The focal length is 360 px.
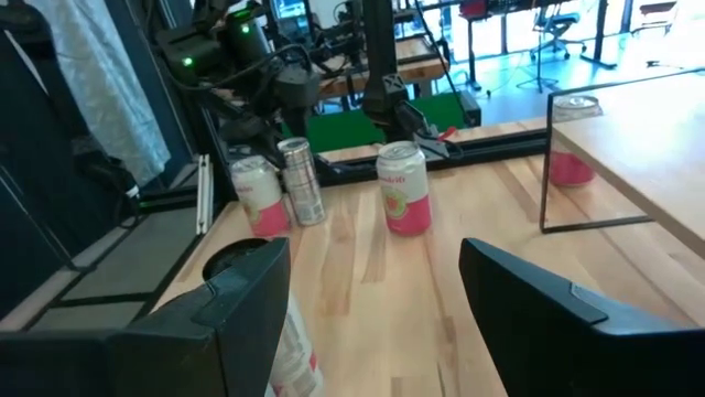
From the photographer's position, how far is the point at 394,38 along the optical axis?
1.922ft

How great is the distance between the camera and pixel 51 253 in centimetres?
221.8

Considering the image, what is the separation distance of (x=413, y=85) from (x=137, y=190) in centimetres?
123.3

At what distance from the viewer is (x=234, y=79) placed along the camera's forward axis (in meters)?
0.46

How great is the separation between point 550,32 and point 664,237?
181.37 inches

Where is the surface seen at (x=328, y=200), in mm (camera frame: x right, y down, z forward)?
(-39, 8, 653)

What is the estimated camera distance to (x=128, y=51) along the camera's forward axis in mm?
2932

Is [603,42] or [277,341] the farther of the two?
[603,42]

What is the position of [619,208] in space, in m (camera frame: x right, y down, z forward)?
(0.352, 0.017, 0.464)

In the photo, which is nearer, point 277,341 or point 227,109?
point 277,341

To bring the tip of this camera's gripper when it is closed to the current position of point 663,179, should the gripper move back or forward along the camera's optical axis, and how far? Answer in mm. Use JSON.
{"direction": "forward", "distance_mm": 153}

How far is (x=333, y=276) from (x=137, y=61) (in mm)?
3344

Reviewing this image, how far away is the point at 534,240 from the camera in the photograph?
447 millimetres

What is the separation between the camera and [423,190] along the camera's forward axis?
0.48 metres

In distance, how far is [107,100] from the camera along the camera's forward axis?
2511 mm

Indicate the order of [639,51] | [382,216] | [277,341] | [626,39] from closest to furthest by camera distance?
[277,341]
[382,216]
[639,51]
[626,39]

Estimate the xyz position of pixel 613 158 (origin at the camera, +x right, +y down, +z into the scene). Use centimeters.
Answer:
(22.3, -3.2, 30.1)

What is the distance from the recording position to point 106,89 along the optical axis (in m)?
2.49

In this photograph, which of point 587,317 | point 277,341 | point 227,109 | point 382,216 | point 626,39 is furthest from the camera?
point 626,39

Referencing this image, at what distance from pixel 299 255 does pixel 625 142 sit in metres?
0.40

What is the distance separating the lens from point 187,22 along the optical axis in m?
0.43

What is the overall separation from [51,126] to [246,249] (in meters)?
2.82

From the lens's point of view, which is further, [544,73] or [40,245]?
[544,73]

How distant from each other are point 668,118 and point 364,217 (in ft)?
1.26

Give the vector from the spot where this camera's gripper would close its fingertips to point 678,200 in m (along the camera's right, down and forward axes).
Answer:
(0.210, -0.016, 0.130)

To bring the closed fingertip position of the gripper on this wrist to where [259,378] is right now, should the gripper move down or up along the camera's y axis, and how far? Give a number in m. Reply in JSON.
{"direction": "down", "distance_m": 0.022}

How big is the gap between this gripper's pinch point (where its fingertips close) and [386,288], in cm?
33.4
